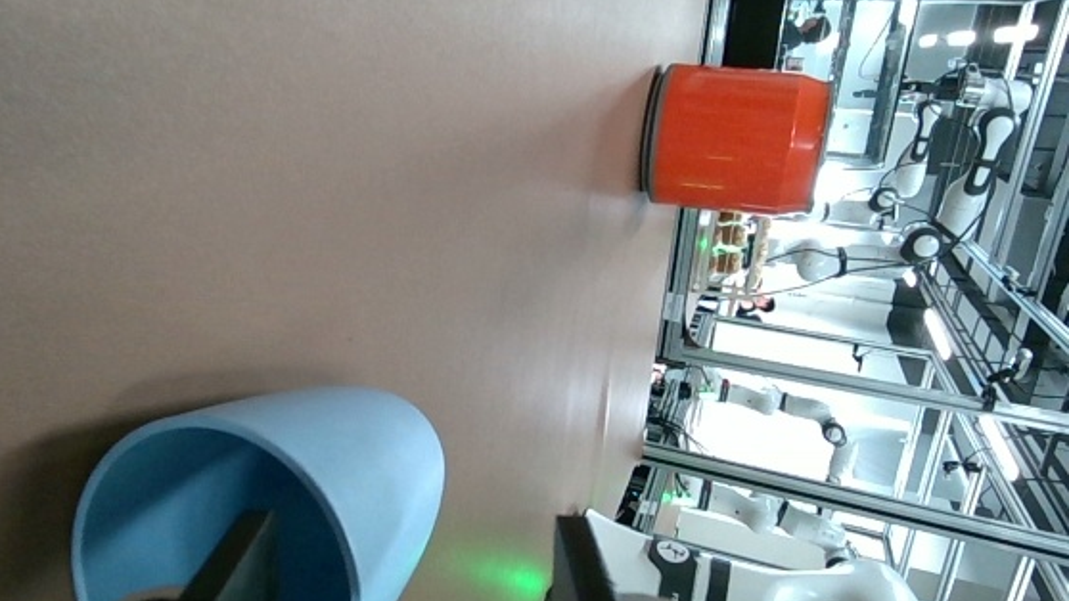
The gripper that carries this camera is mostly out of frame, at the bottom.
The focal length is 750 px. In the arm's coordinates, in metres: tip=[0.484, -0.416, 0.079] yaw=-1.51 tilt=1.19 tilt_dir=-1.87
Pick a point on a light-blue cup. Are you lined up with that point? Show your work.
Light-blue cup: at (343, 460)
Where the gripper would land if lowered vertically: (362, 559)
Offset right in the picture: about 0.020 m, ignoring height (the point only appears left of the landing spot because of the viewpoint)
Offset up in the picture: about 0.010 m
Picture right, in the arm's axes = (cos(yaw), sin(yaw)) = (cos(-1.51), sin(-1.51)) = (0.061, -0.998)
Picture up, in the arm's axes = (-sin(yaw), cos(yaw)) = (0.998, 0.061)
Move = offset right * picture right + offset up * picture up = 0.020 * (0.061, -0.998) + 0.010 * (0.998, 0.061) = (0.011, -0.019) m
New position = tip + move = (0.484, -0.416) + (0.011, -0.019) = (0.495, -0.435) m
Length of the move = sqrt(0.011^2 + (-0.019)^2) = 0.022 m
Lined up (within 0.02 m)? 0.022 >= 0.02, so no
